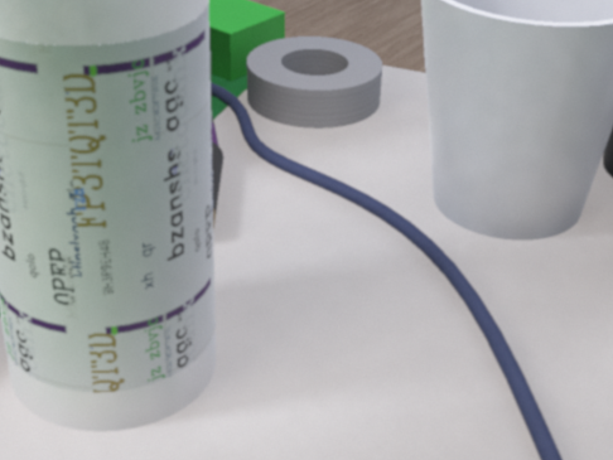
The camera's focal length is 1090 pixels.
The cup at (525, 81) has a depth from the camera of 0.375 m.
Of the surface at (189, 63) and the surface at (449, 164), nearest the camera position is the surface at (189, 63).
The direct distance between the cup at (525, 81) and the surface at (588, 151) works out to 0.045 m.
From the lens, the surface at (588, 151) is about 0.401 m away.
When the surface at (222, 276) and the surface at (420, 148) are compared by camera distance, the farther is the surface at (420, 148).
